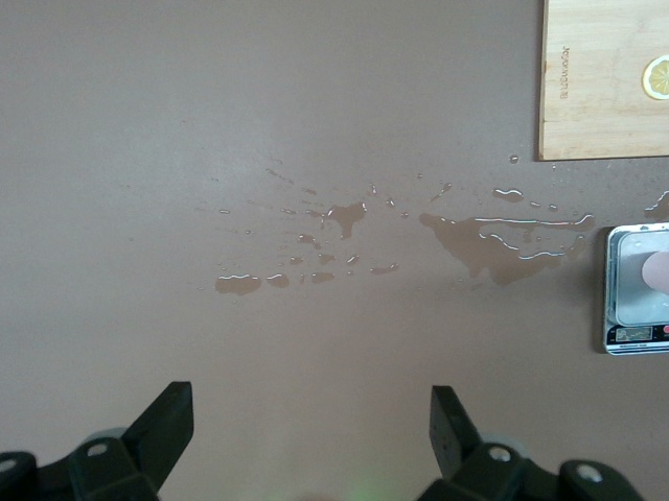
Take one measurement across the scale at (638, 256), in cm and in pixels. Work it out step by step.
Physical size ≈ 20.2 cm
Opposite edges: (636, 225), (636, 353)
Apparent size = 353 - 225 = 128 px
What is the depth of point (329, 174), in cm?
60.9
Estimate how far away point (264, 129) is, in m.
0.598
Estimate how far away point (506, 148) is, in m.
0.598
